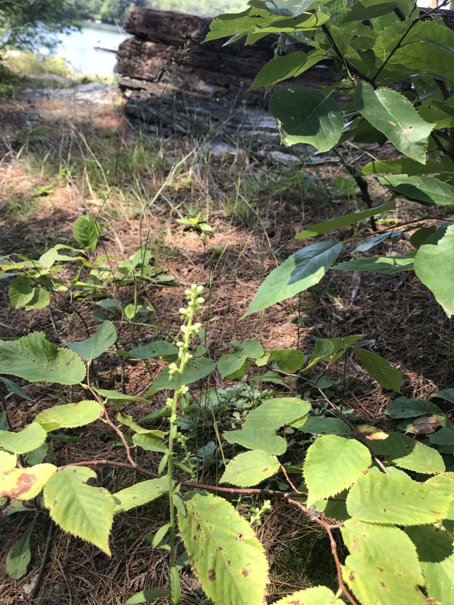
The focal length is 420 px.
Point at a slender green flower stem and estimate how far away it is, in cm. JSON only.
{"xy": [179, 389], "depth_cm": 35.2}
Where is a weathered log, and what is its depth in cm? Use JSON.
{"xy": [195, 57], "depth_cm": 216.0}
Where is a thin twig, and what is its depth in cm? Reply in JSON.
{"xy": [188, 484], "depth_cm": 40.8}
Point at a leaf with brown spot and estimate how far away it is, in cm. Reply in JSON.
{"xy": [250, 468], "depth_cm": 44.4}
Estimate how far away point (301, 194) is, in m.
1.365
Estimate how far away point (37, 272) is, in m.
0.897
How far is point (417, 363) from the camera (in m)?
0.746
